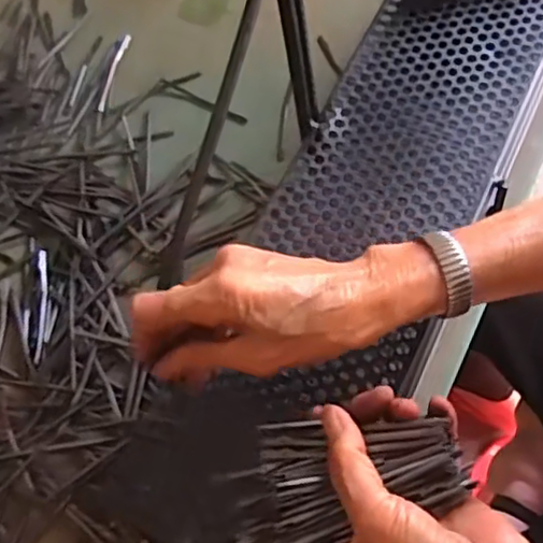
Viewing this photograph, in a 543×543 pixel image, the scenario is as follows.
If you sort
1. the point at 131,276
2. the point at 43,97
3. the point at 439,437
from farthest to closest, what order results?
the point at 43,97 → the point at 131,276 → the point at 439,437

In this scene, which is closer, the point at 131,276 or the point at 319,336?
the point at 319,336

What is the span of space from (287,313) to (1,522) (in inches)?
11.11

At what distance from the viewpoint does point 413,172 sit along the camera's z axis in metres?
0.489

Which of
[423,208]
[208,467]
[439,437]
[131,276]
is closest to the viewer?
[439,437]

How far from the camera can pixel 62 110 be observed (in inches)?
26.13

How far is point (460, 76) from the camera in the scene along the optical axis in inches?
20.58

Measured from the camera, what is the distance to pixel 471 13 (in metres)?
0.551

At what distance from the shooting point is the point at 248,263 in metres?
0.364

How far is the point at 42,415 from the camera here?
526 millimetres

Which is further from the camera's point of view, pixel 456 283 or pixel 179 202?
pixel 179 202

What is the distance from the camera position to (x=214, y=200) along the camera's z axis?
0.598 metres

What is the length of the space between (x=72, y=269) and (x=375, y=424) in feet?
1.043

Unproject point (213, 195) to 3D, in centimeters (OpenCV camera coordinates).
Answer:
(-4.8, -6.6, 60.3)

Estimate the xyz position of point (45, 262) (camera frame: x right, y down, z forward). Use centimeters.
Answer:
(-18.1, -0.7, 58.5)

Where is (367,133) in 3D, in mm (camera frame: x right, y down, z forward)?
(73, -103, 514)

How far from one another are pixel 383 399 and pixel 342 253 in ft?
0.477

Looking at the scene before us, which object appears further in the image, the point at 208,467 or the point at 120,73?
the point at 120,73

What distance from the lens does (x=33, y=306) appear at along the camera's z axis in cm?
57.2

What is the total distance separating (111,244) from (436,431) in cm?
34.6

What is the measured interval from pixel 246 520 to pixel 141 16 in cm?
53.1

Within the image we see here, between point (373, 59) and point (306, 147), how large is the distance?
0.094 m

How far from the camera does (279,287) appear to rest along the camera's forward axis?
35.7cm
